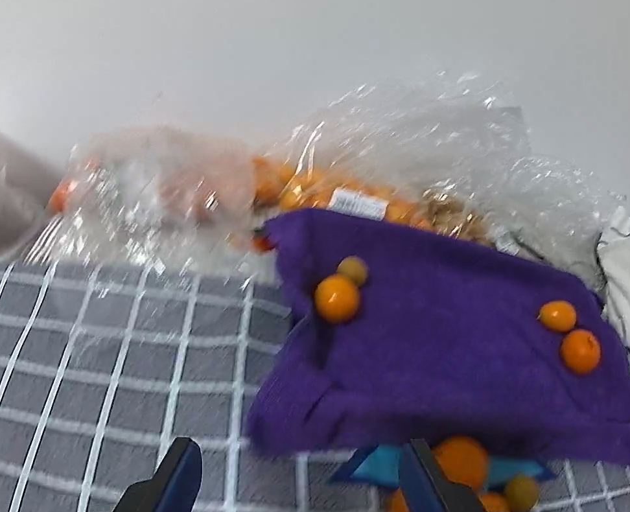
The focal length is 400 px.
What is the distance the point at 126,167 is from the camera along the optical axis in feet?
1.065

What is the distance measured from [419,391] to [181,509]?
21.9 centimetres

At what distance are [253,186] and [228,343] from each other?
0.155 metres

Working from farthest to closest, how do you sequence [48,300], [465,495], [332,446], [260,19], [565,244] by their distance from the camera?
[565,244] > [260,19] > [48,300] > [332,446] > [465,495]

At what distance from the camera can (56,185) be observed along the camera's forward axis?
0.485 meters

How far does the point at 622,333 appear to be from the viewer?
36.9cm

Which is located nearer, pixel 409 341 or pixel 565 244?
pixel 409 341

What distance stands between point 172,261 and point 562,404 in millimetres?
354

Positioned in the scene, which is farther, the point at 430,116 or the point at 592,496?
the point at 430,116

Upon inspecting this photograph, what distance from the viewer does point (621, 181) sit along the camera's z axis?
50.4 cm

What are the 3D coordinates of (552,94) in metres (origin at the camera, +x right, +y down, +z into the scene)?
(0.314, -0.236, 0.440)

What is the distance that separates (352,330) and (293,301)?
0.064 metres

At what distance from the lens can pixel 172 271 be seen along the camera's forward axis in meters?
0.309

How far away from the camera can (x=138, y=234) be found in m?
0.309

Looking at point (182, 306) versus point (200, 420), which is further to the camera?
point (182, 306)

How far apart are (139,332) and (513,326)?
328 millimetres

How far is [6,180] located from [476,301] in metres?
0.549

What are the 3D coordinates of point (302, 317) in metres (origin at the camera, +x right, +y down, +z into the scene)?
(-0.008, 0.039, 0.255)

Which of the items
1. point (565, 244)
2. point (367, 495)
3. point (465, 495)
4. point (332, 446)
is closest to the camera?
point (465, 495)

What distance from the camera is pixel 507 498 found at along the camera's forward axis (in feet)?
0.648

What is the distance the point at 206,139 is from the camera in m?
0.403

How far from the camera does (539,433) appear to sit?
224 mm

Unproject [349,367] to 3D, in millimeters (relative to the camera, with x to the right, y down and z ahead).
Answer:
(24, 77, 270)
